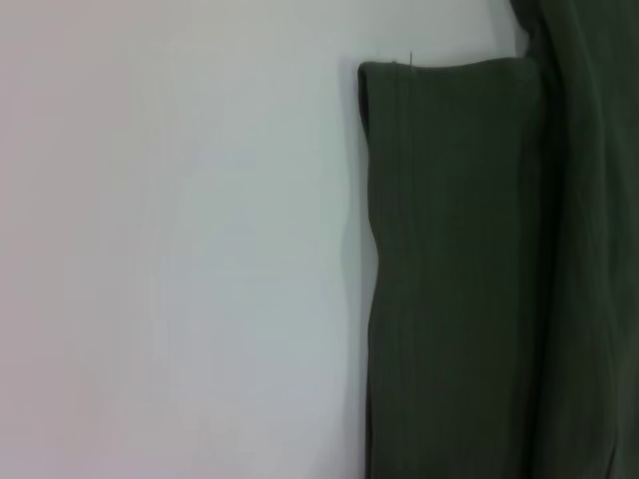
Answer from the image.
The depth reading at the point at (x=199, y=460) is 18.1 centimetres.
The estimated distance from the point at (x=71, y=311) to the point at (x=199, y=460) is 5.7 centimetres.
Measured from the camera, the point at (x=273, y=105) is 21.8 centimetres away.
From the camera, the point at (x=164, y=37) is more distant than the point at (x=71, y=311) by 3.1 centimetres.
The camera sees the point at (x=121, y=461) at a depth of 17.3 centimetres.
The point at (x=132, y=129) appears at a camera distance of 19.6 centimetres.
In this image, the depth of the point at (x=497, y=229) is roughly 24.1 centimetres.
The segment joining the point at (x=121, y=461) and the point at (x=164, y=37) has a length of 13.6 centimetres.
